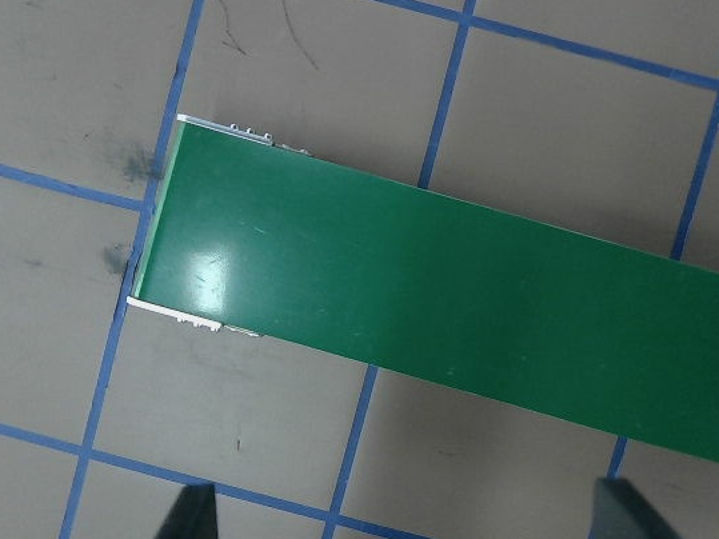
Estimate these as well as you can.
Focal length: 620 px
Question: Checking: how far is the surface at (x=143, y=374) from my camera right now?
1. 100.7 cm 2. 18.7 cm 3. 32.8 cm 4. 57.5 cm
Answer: 4

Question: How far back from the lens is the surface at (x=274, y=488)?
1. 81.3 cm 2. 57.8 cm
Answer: 2

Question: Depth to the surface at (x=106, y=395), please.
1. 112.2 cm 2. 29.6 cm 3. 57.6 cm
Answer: 3

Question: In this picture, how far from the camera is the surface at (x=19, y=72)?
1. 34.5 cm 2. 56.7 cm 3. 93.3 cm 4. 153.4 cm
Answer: 2

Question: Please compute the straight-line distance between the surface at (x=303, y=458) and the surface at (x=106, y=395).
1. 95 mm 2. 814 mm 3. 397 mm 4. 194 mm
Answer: 4

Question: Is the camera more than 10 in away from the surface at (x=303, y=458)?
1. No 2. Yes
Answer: 2

